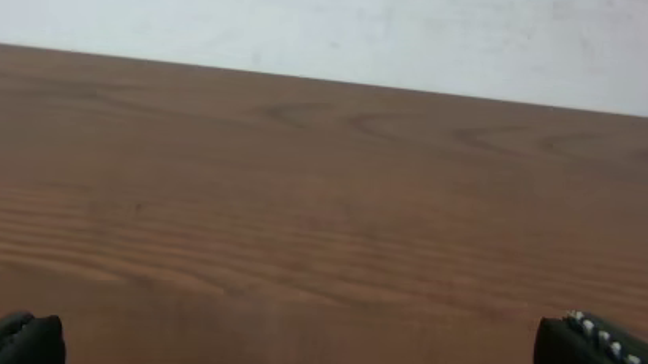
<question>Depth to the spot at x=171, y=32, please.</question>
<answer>57.9 centimetres.</answer>
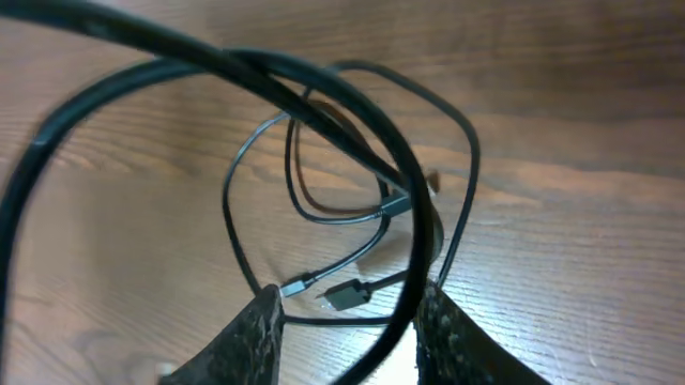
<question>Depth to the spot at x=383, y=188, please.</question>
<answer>23.3 centimetres.</answer>
